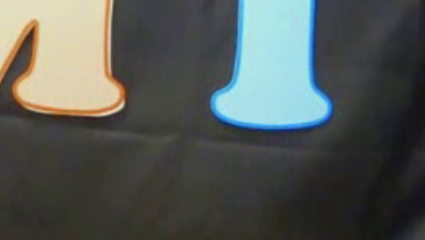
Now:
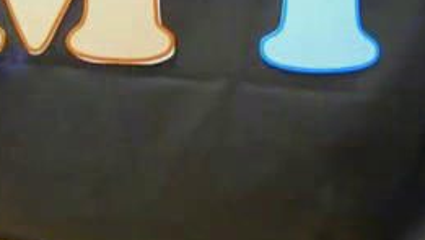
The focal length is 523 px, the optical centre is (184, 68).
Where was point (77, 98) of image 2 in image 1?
[22, 147]
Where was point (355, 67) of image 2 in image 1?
[306, 124]
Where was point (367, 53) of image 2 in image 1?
[318, 109]
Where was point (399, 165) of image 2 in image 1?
[346, 218]
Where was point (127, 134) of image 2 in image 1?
[73, 186]
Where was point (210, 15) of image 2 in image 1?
[162, 67]
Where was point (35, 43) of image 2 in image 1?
out of view
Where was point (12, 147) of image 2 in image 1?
out of view
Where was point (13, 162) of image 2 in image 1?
out of view
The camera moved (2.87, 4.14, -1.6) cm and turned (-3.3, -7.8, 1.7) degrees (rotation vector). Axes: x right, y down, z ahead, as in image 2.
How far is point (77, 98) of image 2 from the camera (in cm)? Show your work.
Same point in image 1: (22, 147)
Lens distortion: too large to triangulate
Estimated depth ≈ 74.4 cm
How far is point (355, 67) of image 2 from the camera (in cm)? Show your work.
Same point in image 1: (306, 124)
Lens distortion: too large to triangulate
Estimated depth ≈ 72.6 cm
